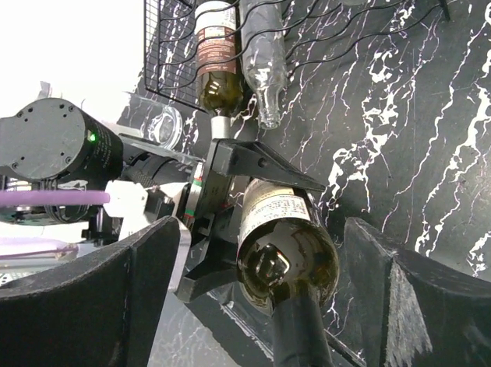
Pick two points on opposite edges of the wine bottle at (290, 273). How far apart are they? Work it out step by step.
Real size ≈ 6.6 cm
Endpoints: (238, 273), (337, 273)
Size in pixels = 337 − 238 = 99 px
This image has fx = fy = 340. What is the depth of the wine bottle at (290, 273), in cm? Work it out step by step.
Distance = focal length × real size / size in pixels = 340 × 6.6 / 99 = 22.7 cm
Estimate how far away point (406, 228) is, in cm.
38.0
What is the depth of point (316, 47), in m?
0.489
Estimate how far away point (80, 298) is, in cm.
7.3
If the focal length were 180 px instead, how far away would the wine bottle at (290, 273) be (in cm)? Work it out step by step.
Distance = focal length × real size / size in pixels = 180 × 6.6 / 99 = 12.0 cm
